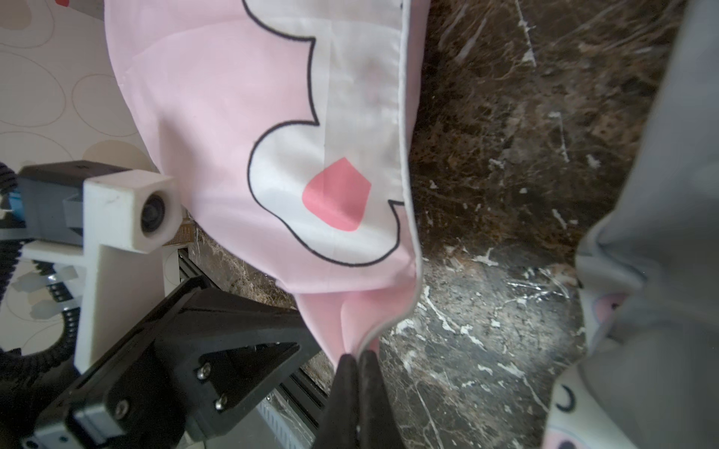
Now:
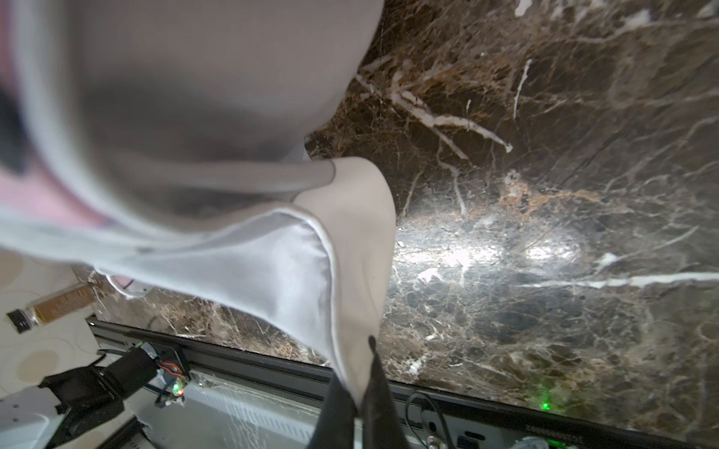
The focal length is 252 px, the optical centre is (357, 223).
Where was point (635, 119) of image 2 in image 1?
out of view
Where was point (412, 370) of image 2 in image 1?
out of view
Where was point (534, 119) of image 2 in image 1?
out of view
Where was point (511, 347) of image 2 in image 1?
out of view
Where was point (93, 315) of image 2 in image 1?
[185, 250]
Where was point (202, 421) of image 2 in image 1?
[247, 425]
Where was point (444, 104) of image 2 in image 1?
out of view
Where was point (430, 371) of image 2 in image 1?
out of view
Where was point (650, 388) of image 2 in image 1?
out of view
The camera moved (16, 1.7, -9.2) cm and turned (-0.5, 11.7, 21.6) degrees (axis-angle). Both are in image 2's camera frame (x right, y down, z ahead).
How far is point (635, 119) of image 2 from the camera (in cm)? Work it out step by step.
In image 1: out of view, so can't triangulate
Depth: about 12.6 cm
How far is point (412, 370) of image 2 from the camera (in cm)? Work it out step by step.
In image 1: out of view, so can't triangulate
Depth: about 23.2 cm
